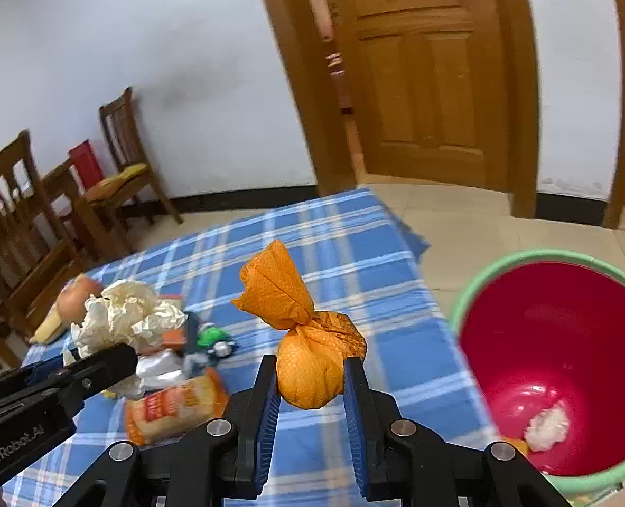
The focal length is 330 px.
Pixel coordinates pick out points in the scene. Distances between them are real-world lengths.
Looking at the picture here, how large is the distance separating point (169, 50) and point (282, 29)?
0.631m

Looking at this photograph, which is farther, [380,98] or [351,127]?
[351,127]

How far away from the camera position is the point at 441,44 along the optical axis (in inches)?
43.27

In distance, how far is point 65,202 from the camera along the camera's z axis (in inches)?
74.55

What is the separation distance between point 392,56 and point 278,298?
4.994ft

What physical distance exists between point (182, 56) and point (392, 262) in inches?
61.23

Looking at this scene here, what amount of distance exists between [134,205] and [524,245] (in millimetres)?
2254

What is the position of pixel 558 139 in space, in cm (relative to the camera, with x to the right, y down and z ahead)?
(90.4, -45.0, 90.4)

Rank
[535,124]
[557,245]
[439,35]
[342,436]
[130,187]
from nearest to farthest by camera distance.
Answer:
[342,436] < [535,124] < [557,245] < [439,35] < [130,187]

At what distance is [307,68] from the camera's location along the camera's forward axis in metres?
1.182

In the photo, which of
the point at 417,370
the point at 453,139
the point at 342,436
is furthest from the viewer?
the point at 453,139

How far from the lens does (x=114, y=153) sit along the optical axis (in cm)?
174.7

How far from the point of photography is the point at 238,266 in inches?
14.76

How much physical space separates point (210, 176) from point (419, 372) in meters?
1.752

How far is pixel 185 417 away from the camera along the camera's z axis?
20.3 centimetres

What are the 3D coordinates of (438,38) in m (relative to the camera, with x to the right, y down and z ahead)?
(0.522, -0.925, 1.090)

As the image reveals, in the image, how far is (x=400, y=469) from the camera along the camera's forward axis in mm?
62

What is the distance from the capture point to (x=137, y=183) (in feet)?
5.292

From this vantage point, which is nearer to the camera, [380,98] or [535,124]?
[535,124]

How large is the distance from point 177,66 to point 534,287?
169.4 cm

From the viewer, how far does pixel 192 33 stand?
1.196m

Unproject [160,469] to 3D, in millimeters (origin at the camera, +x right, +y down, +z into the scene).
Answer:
(-37, 51, 59)
